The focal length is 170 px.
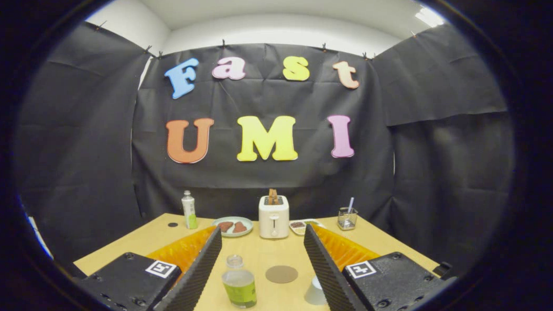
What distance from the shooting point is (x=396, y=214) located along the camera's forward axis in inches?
34.19

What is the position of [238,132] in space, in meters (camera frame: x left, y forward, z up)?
(0.218, 0.963, 0.157)

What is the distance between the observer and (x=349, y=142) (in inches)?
38.66

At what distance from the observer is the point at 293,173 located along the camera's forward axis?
0.944 m

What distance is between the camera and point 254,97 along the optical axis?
0.995 m

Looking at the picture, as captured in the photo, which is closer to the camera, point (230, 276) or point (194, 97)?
point (230, 276)

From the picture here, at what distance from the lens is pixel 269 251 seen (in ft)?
1.679

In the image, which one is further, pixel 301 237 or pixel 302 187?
pixel 302 187

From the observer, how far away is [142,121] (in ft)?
2.819

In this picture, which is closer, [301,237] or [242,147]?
[301,237]

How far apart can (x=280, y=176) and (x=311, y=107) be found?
1.732 feet

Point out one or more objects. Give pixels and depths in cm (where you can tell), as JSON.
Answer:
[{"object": "white cup", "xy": [315, 290]}, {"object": "white toaster", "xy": [273, 218], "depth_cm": 61.0}, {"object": "round brown coaster", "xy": [281, 274], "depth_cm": 36.6}, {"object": "glass holder", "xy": [347, 218]}, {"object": "plate", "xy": [234, 219], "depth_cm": 78.2}, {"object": "small clear bottle", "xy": [238, 281]}]

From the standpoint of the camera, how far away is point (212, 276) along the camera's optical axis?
32.2cm

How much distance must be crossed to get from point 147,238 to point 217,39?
1.648 m

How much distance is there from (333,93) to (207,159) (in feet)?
3.064

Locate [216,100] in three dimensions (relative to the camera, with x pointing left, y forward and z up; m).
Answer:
(0.374, 0.972, 0.403)

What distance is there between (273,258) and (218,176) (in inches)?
23.98

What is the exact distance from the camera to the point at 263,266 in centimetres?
41.2
